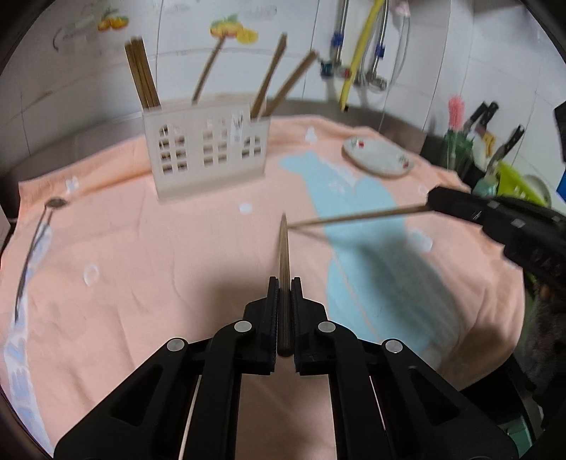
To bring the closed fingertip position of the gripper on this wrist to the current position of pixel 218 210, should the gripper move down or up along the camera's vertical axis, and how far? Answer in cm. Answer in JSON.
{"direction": "up", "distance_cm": 6.1}

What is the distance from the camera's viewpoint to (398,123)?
550mm

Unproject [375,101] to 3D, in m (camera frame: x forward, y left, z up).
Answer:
(0.554, -0.281, 0.399)

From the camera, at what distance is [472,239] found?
31.8cm

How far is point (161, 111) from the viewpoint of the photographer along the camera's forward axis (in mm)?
206

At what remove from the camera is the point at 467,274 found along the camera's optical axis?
0.255 meters

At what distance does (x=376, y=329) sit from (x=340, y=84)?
0.558 meters

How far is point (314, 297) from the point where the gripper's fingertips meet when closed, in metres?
0.096

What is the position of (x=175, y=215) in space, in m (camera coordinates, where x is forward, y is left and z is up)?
(0.275, 0.152, 0.019)

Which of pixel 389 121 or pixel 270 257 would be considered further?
pixel 389 121

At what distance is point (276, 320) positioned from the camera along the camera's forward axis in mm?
89

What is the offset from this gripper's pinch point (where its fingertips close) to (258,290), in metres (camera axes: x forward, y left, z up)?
(0.082, 0.026, -0.027)

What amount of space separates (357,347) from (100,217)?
35.7cm

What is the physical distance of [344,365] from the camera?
5.9 centimetres

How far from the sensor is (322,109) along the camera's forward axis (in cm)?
47.9

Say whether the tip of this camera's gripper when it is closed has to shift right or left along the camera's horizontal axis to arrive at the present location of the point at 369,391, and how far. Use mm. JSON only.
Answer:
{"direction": "right", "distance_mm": 24}

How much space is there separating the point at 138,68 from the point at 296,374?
341 mm

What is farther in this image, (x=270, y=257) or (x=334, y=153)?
(x=334, y=153)

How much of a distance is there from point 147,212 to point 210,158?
0.122 m

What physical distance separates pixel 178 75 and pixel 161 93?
0.048 meters

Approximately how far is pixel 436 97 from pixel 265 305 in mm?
682

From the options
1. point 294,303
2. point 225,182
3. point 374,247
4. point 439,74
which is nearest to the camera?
point 294,303

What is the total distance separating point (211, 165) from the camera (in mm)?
299

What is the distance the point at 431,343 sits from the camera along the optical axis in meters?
0.178

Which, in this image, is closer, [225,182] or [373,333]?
[373,333]

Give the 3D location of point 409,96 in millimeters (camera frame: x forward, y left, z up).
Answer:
(492, -377, 401)

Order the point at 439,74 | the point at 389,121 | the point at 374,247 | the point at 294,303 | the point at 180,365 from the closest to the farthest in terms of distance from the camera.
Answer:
the point at 180,365 < the point at 294,303 < the point at 374,247 < the point at 439,74 < the point at 389,121
